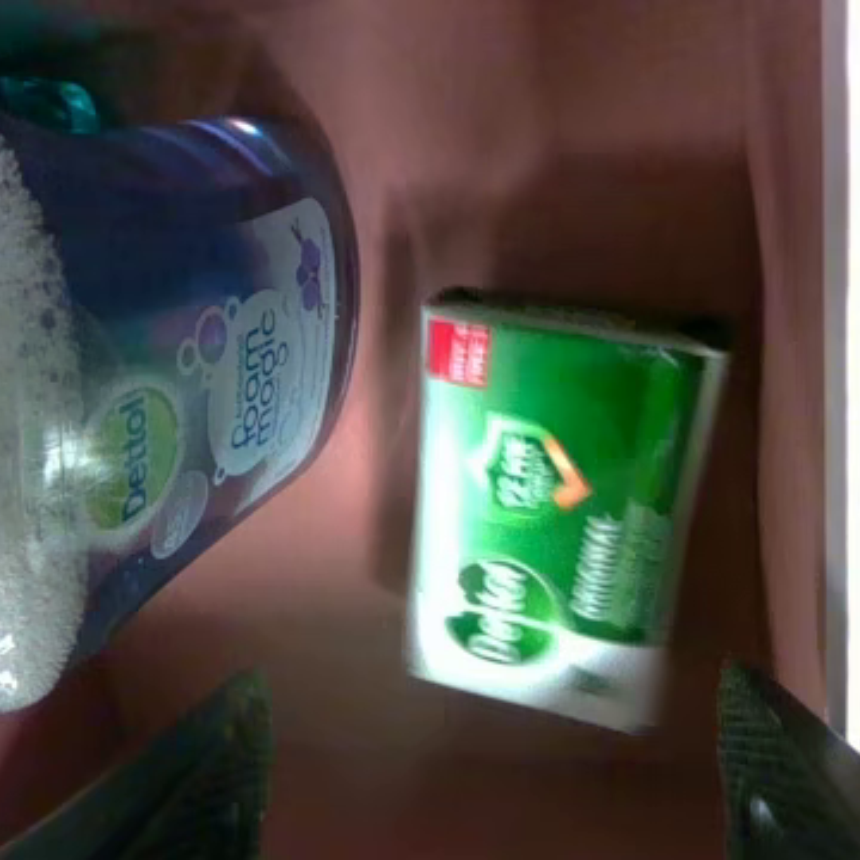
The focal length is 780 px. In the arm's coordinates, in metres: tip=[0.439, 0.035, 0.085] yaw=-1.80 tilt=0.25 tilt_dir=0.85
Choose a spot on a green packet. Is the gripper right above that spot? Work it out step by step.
Green packet: at (569, 392)
Where the gripper would land: (541, 526)
Offset right in the image ≈ 0.004 m
Offset up in the image ≈ 0.026 m
Image right, in the arm's axes = (cos(yaw), sin(yaw)) = (cos(-1.80), sin(-1.80)) = (-0.227, -0.974)
Image up, in the arm's axes = (-sin(yaw), cos(yaw)) = (0.974, -0.227)
Move = offset right · image right + offset up · image up = 0.004 · (-0.227, -0.974) + 0.026 · (0.974, -0.227) = (0.024, -0.010) m
New position = tip + move = (0.439, 0.035) + (0.024, -0.010) = (0.463, 0.025) m
Length of the move = √(0.024² + (-0.010)²) = 0.026 m
Lined up (within 0.02 m)? 0.026 ≥ 0.02, so no
